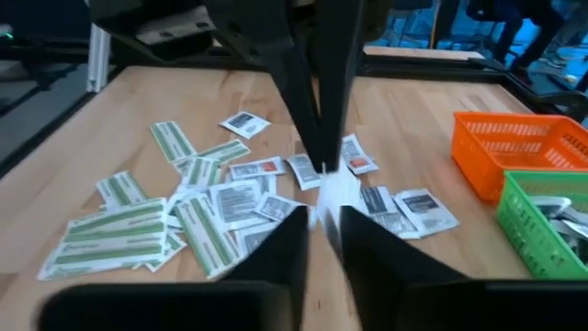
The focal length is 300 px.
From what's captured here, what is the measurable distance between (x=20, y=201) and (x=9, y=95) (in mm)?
272

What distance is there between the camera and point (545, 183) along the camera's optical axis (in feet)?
0.96

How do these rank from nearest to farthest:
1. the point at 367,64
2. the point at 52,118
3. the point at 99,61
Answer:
the point at 52,118 < the point at 99,61 < the point at 367,64

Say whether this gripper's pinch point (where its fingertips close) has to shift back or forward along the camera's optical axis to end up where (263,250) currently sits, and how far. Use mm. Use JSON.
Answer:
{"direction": "back", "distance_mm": 39}

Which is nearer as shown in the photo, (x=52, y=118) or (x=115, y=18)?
(x=115, y=18)

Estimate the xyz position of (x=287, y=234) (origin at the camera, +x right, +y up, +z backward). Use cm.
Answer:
(-0.3, -1.9, -8.0)

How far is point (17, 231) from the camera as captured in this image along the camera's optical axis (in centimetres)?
26.9

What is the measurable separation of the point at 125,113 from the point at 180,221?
0.795 ft

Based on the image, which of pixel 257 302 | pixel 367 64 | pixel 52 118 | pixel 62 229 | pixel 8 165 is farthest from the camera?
pixel 367 64

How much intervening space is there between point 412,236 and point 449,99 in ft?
1.11

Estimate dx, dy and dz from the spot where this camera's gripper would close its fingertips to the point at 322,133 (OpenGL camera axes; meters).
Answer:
(-0.001, 0.032, -0.018)

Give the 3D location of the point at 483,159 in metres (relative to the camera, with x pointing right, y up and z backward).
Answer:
(0.198, 0.006, -0.316)

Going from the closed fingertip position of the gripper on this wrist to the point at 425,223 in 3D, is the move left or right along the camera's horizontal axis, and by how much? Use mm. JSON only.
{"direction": "right", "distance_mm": 119}

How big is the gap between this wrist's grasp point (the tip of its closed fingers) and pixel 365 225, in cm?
2.5

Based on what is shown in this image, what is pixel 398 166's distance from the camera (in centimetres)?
37.2

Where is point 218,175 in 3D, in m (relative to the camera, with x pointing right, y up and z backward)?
(-0.092, -0.011, -0.340)

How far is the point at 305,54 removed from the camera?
13.1 cm

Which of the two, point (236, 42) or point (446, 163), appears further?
point (446, 163)

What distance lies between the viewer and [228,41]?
5.22 inches

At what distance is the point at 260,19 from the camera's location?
0.12 metres

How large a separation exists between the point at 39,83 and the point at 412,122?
2.008ft

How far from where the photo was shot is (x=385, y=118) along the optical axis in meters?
0.46

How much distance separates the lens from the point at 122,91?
484 millimetres

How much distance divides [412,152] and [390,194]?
9.5cm

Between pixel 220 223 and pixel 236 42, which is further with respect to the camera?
pixel 220 223

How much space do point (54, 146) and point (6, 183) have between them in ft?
0.22

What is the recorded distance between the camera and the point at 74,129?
0.40m
